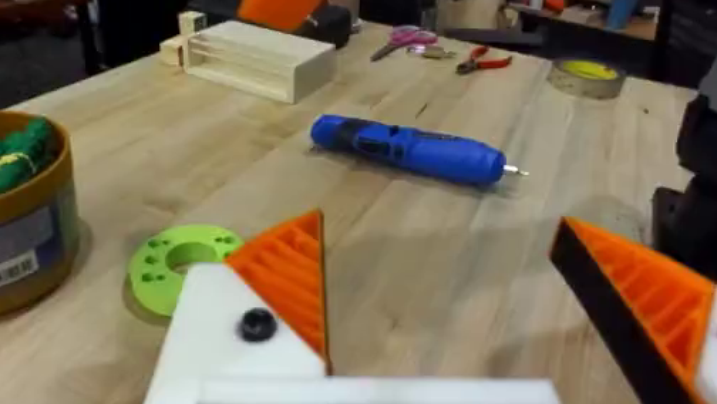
Please compare the spot at [88, 235] and the spot at [280, 228] and say which is nearer to the camera. Reply in plain English.
Answer: The closer one is the spot at [280, 228].
Please compare the spot at [659, 134] and the spot at [622, 390] and say which is nearer to the camera. Reply in plain English.
Answer: The closer one is the spot at [622, 390].
Please compare the spot at [228, 339] and the spot at [490, 114] and say which is nearer to the camera. Reply in plain English.
Answer: The closer one is the spot at [228, 339].
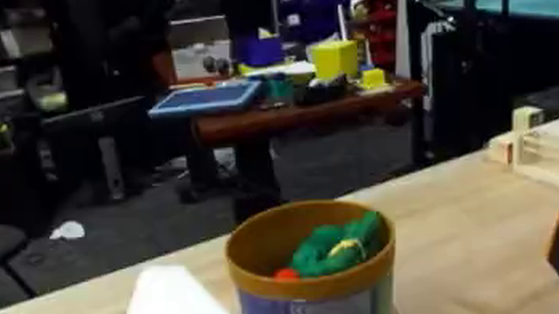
Please compare the spot at [76, 221] and the spot at [276, 258] and say which is nearer to the camera. Reply in plain English.
Answer: The closer one is the spot at [276, 258].
Please compare the spot at [306, 173] and the spot at [345, 48] and say which is nearer to the camera. Reply in plain English.
Answer: The closer one is the spot at [345, 48].
Please compare the spot at [341, 85] and the spot at [385, 274] and say which is nearer to the camera. Reply in plain English.
Answer: The closer one is the spot at [385, 274].
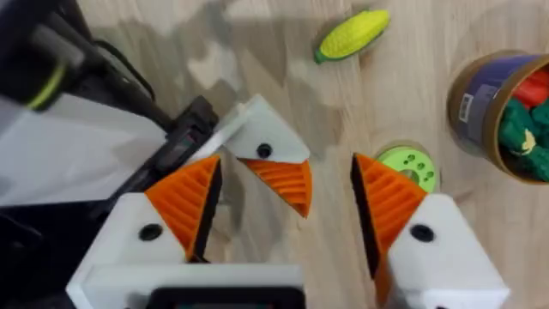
Please compare the vegetable at pixel [352, 34] and the spot at [198, 154] and say which is nearer to the camera. Reply in plain English.
Answer: The closer one is the spot at [198, 154].
Please compare the spot at [376, 222] and the spot at [293, 119] and say which is nearer to the camera. Reply in plain English.
Answer: The closer one is the spot at [376, 222].
Please compare the spot at [336, 268] and the spot at [383, 89] and say which is nearer to the camera. Reply in plain English.
Answer: The closer one is the spot at [383, 89].
